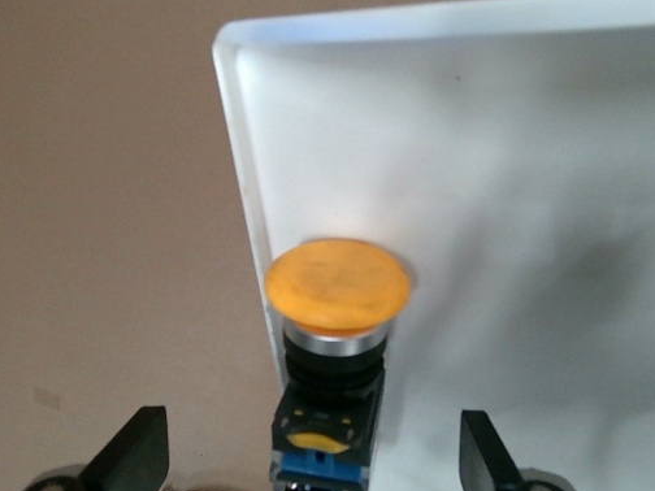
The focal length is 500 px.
From the camera's viewpoint, the closer of point (313, 37) and point (352, 408) is point (313, 37).
From the camera's viewpoint, the closer of point (439, 417) and point (584, 142) is point (584, 142).
From the camera's viewpoint, the closer of point (173, 242) and point (345, 303) is point (345, 303).
In camera coordinates, point (69, 376) has a depth of 0.527 metres.
The Euclidean distance from point (345, 303) to point (439, 417) measures 0.072 metres.
